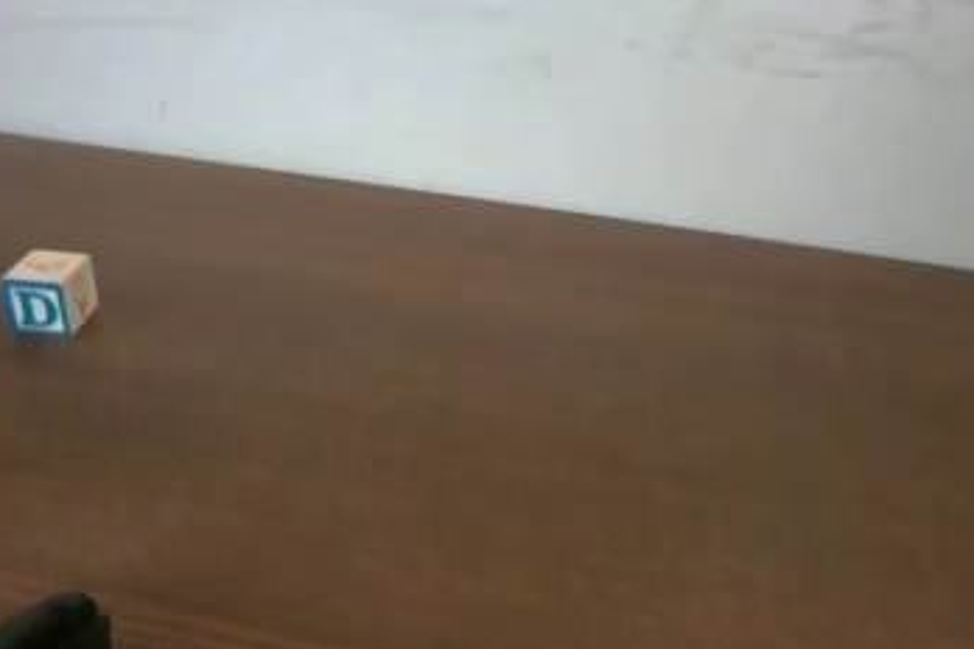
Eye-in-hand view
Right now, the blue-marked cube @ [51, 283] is 40.3 centimeters from the gripper tips.
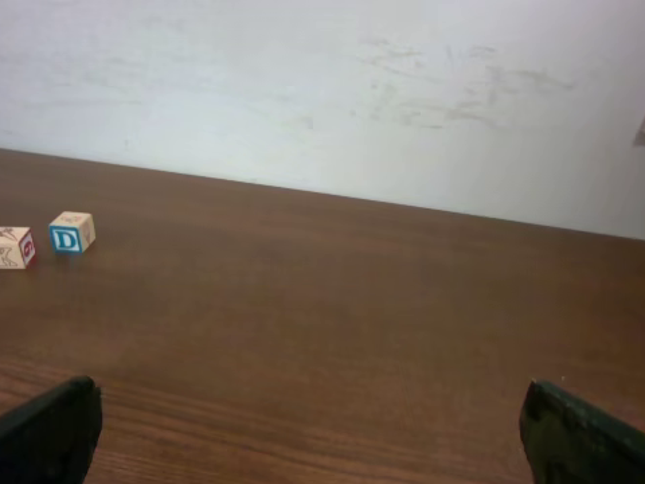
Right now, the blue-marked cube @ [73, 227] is 40.3 centimeters from the gripper tips.
